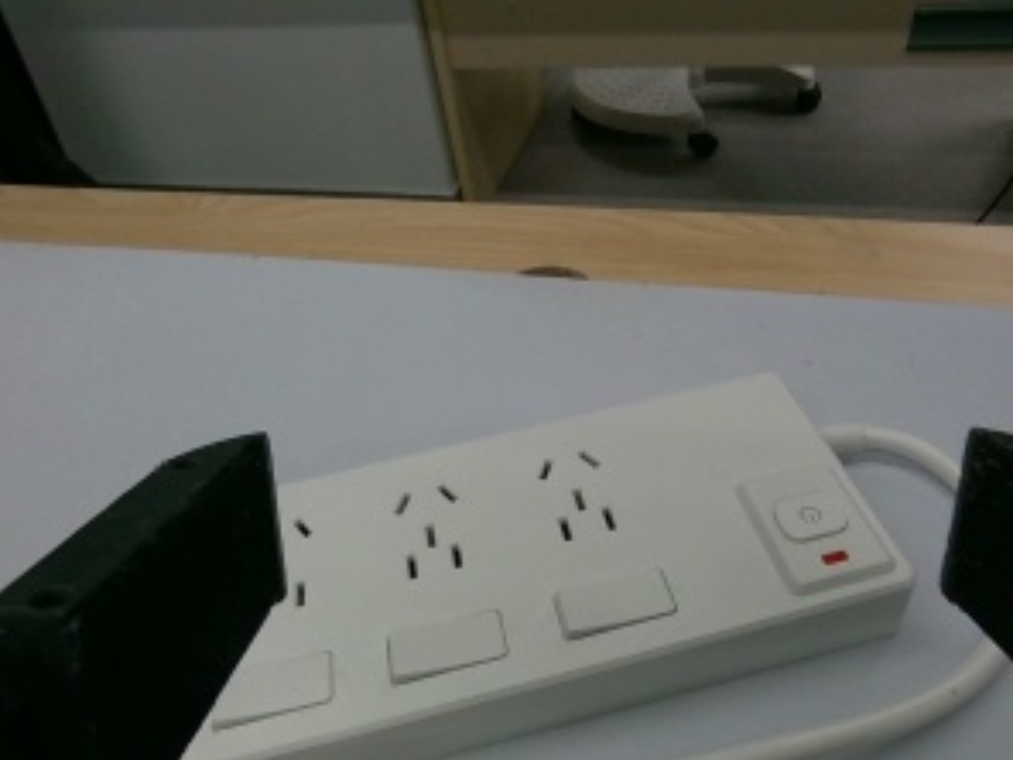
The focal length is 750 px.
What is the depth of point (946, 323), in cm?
29.1
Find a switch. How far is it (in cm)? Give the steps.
Location: (439, 648)
Endpoints: (390, 659), (504, 634)
Size in the image = √((504 − 390)² + (659 − 634)²) = 117 px
True size ≈ 2.9 cm
Distance = focal length × true size / size in the image = 750 × 2.9 / 117 = 18.6 cm
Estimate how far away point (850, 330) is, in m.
0.293
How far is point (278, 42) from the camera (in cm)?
133.7
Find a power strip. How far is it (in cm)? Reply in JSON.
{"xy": [556, 573], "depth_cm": 19.9}
